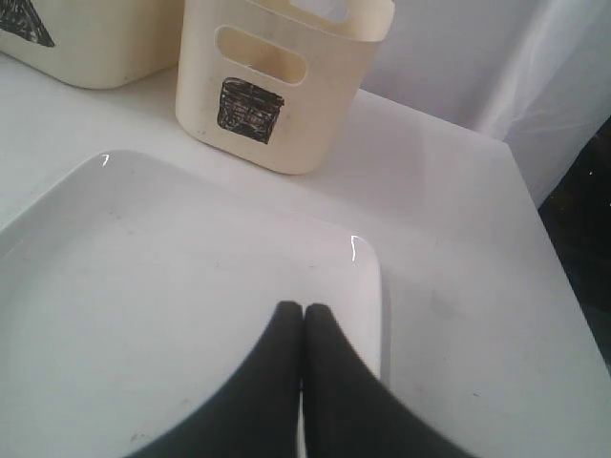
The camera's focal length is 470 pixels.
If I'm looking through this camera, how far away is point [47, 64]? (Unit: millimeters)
462 millimeters.
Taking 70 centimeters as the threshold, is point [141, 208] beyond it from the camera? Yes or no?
no
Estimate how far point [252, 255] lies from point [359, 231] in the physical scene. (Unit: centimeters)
The distance is about 11.7 centimeters.
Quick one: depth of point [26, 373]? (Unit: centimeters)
25.2 centimeters, roughly.
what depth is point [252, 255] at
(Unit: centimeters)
I'd say 37.0 centimeters.
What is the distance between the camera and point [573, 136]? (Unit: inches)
It's 29.2 inches away.
